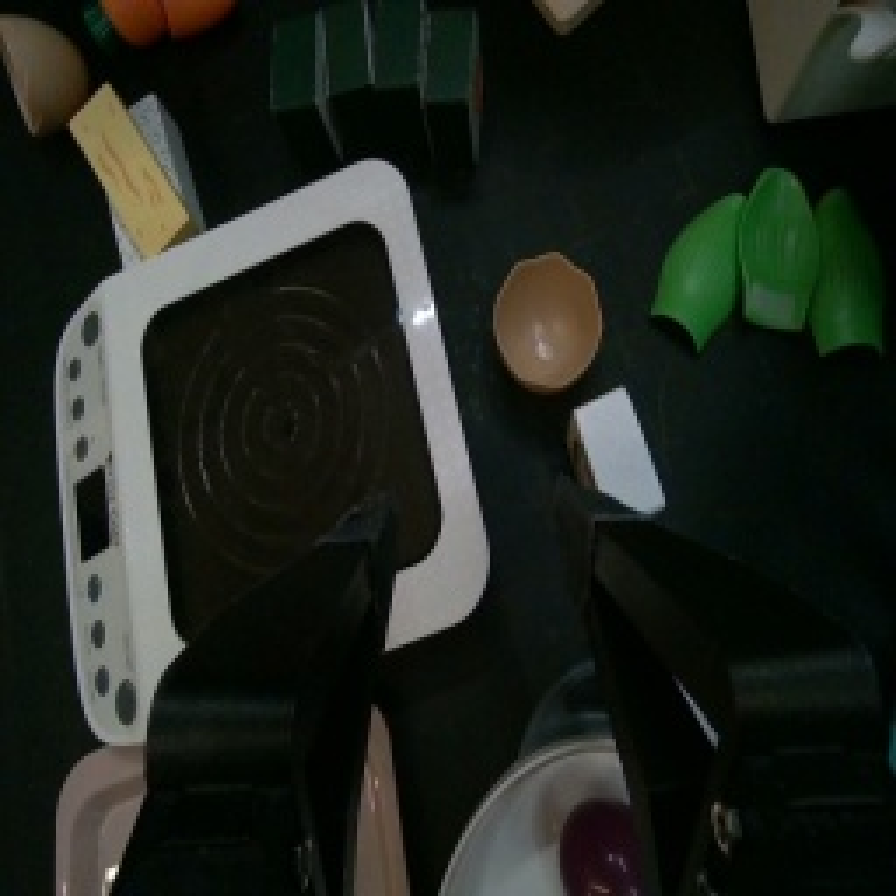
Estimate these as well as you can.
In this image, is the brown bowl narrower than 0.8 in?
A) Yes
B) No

B

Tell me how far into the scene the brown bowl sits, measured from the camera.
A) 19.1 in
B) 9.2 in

B

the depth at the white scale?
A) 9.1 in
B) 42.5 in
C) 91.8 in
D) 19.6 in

A

